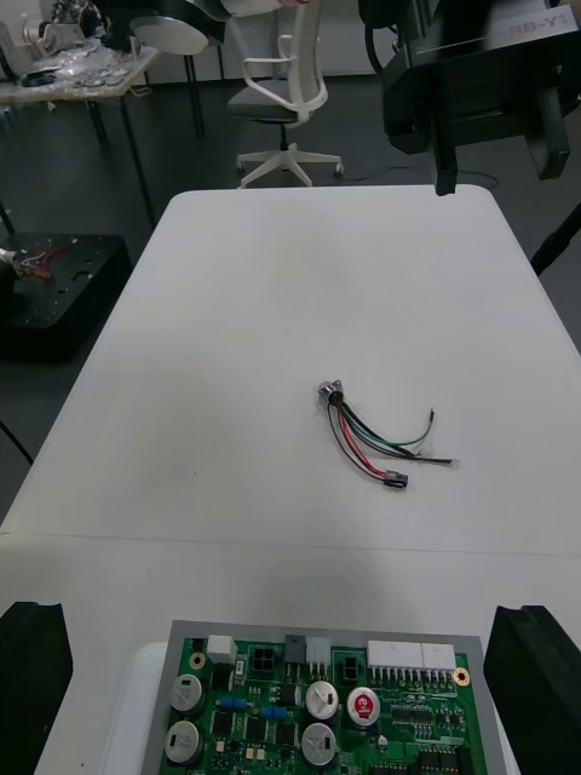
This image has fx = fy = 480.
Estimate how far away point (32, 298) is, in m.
1.783
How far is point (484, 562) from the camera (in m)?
0.469
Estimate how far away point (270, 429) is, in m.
0.606
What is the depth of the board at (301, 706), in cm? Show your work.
Real size: about 15.5 cm
Endpoints: (197, 706), (475, 706)
Apparent size = 475 - 197 = 278 px
Depth = focal length * real size / apparent size = 480 * 15.5 / 278 = 26.8 cm
